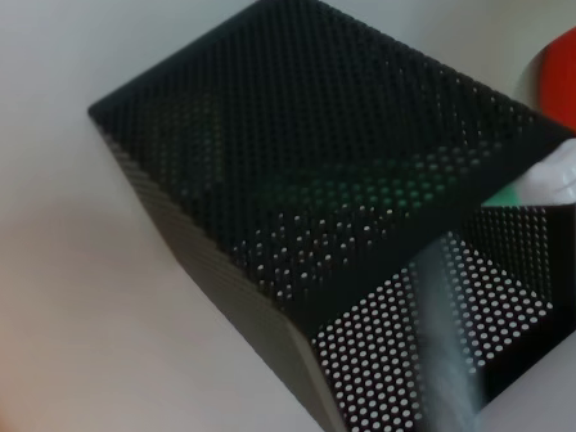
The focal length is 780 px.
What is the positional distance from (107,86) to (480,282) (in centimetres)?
11.9

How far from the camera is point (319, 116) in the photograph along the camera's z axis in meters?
0.186

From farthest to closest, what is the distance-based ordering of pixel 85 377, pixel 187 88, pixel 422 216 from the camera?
pixel 85 377 > pixel 187 88 > pixel 422 216

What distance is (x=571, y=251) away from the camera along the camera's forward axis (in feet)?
0.606

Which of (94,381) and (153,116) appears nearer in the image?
(153,116)

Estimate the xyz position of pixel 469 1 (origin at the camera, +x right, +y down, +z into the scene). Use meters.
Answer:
(0.066, -0.077, 0.282)

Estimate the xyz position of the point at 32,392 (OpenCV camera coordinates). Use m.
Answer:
(-0.083, 0.058, 0.256)

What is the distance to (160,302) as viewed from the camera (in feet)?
0.879

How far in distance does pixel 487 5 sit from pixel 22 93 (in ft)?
0.559

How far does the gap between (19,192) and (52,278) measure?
0.105 ft

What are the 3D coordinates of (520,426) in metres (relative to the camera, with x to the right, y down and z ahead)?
(0.130, 0.118, 0.433)

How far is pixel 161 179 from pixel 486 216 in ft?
0.290

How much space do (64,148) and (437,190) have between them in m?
0.113

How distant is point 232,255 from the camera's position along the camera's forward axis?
16.4cm

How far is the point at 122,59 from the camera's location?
0.218 meters

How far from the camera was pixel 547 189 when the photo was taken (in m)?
0.155

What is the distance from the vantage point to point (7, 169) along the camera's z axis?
0.214m

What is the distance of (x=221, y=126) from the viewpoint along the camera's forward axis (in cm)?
19.5

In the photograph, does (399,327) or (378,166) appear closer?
(378,166)

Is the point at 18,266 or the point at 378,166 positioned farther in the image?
the point at 18,266

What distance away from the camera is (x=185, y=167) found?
0.189 m

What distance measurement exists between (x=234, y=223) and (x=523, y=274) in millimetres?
89

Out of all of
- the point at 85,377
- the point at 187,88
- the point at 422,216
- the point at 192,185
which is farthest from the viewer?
the point at 85,377
